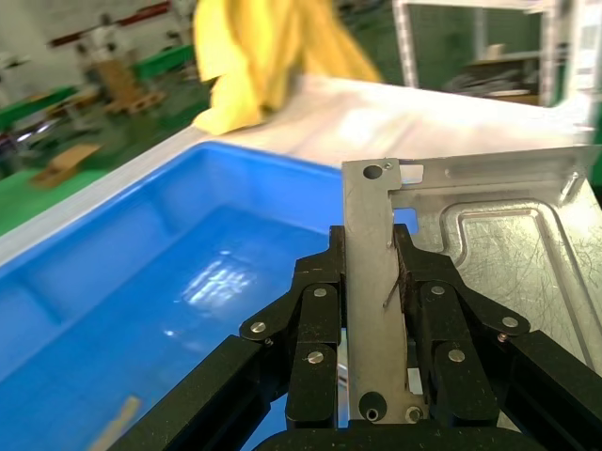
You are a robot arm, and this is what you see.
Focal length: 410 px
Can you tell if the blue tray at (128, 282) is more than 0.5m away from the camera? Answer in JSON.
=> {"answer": false}
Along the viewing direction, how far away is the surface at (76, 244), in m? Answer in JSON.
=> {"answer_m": 0.348}
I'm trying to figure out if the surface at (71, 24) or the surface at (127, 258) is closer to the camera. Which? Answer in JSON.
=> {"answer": "surface at (127, 258)"}
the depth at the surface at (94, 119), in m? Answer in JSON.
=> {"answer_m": 4.033}
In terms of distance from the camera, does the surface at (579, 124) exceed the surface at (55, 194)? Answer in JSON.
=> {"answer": false}
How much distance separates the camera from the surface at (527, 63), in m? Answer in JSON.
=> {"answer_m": 1.614}
